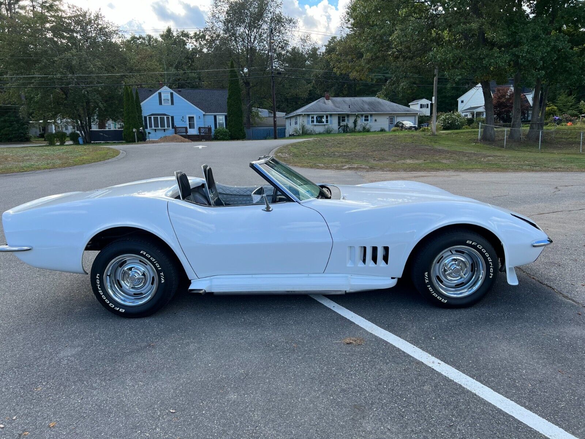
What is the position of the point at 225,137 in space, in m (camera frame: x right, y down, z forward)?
(-6.87, -8.32, 43.97)

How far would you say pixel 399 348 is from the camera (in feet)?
10.3

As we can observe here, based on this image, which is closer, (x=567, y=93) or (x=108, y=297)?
(x=108, y=297)

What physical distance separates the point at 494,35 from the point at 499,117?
3288 cm

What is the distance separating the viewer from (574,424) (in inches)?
90.3

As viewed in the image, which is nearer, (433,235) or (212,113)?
(433,235)

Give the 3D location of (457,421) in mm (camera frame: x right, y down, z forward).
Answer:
(897, 1100, 2352)

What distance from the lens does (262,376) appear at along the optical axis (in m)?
2.83

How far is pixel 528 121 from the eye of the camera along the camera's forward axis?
189 ft

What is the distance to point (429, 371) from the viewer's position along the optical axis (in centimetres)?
283

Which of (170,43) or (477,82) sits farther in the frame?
(170,43)

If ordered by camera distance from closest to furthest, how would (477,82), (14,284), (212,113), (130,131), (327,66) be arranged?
(14,284) → (477,82) → (130,131) → (212,113) → (327,66)

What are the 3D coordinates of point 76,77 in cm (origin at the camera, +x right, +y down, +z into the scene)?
(-2019, -1332, 4038)

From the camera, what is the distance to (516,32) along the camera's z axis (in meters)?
23.5

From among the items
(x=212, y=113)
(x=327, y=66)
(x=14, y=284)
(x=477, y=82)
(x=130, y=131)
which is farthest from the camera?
(x=327, y=66)

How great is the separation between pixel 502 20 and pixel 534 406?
26.6 m

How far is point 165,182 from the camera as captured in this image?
4.58 meters

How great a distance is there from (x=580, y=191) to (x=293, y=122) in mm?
46585

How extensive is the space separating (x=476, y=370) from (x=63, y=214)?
3430mm

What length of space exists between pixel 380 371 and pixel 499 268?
170 centimetres

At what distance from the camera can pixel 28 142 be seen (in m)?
52.8

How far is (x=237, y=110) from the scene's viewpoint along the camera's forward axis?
148 ft

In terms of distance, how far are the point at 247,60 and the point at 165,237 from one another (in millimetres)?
56280
